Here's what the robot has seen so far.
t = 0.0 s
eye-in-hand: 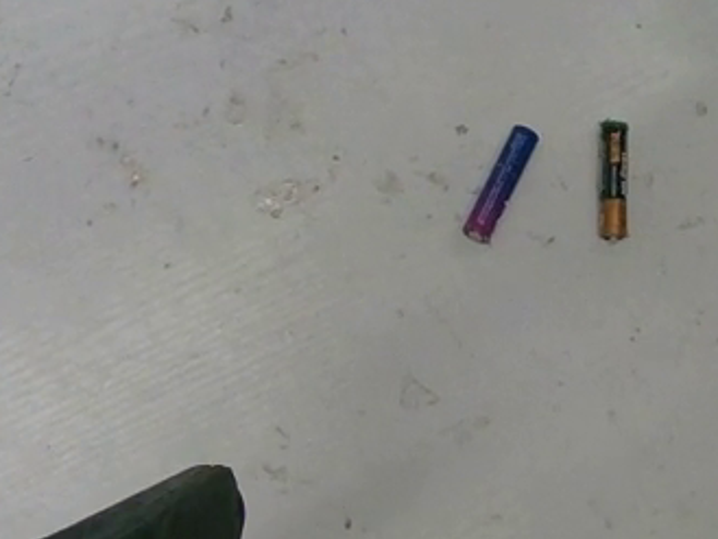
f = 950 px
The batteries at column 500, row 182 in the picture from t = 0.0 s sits 33 centimetres from the camera.
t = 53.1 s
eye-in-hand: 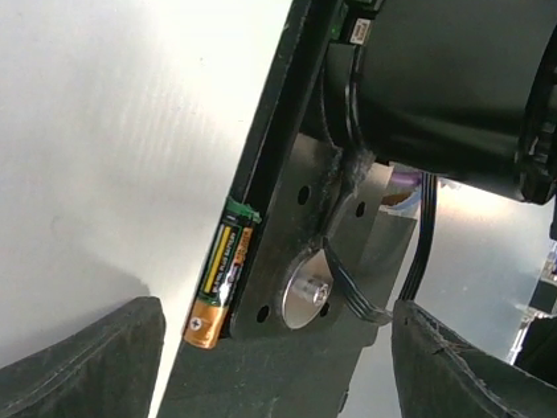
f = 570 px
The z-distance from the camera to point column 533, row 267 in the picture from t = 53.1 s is 54 centimetres.
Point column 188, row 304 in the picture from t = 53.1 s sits 16 centimetres from the camera.
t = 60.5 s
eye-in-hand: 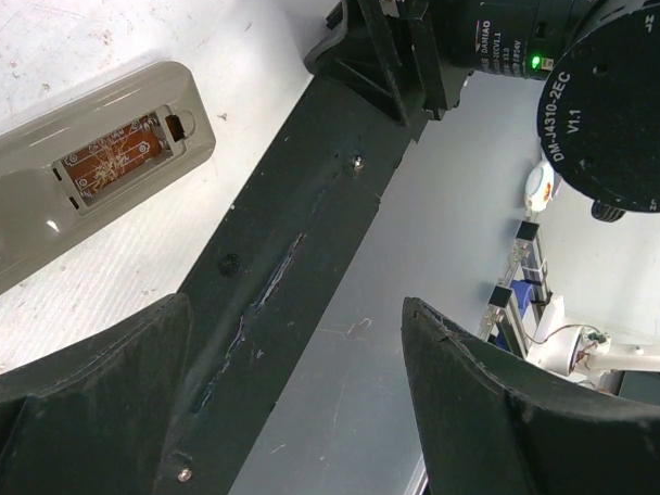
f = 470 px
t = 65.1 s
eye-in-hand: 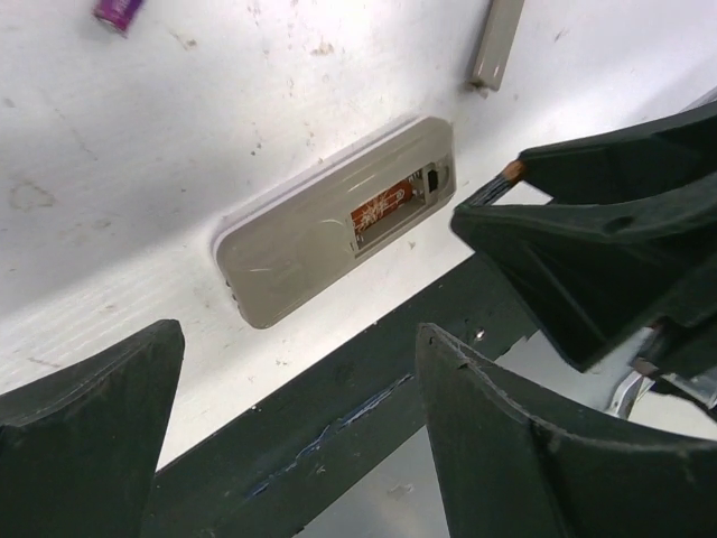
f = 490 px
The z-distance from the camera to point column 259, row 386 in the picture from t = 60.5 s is 33 centimetres.
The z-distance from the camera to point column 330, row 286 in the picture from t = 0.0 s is 33 centimetres.
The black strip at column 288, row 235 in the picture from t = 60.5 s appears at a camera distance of 31 centimetres.
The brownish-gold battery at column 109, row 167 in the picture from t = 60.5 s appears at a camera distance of 19 centimetres.
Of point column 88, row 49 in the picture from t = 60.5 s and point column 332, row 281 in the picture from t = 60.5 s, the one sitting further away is point column 332, row 281 in the picture from t = 60.5 s.
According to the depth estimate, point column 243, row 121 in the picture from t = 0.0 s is 34 centimetres from the camera.
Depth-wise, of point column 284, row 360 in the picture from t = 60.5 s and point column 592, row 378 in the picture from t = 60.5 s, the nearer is point column 284, row 360 in the picture from t = 60.5 s.
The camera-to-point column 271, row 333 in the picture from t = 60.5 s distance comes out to 32 centimetres.
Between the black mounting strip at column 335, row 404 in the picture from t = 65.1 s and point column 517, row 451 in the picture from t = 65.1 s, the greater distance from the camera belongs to the black mounting strip at column 335, row 404 in the picture from t = 65.1 s.
